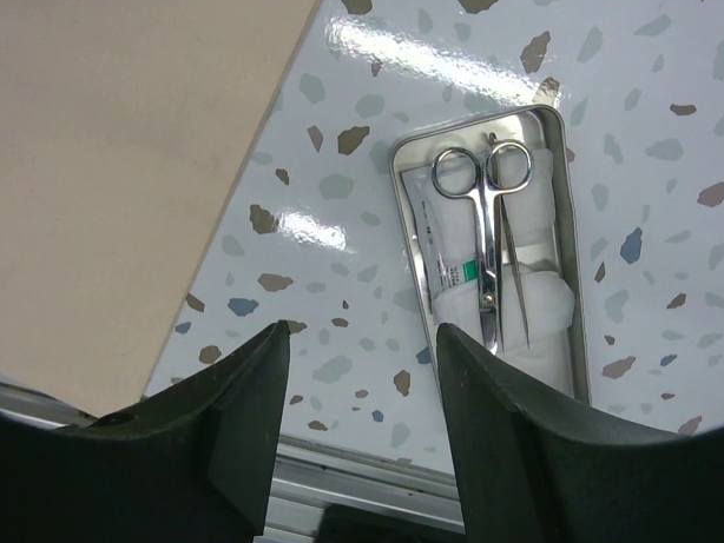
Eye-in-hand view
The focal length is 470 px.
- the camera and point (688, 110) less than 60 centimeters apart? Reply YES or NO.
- YES
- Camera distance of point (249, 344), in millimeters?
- 123 millimeters
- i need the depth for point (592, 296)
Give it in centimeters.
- 28.2 centimeters
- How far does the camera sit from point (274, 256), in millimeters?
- 278 millimeters
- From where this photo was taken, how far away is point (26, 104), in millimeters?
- 249 millimeters
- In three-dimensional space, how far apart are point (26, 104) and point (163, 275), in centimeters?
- 11.4 centimeters
